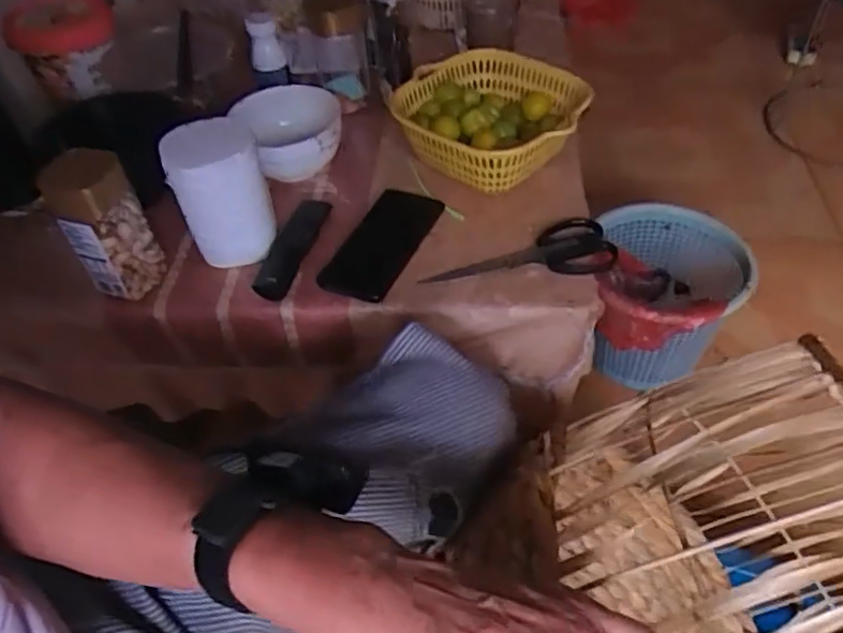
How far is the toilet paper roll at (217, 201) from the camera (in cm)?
70.5
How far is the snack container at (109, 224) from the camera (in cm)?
65.8
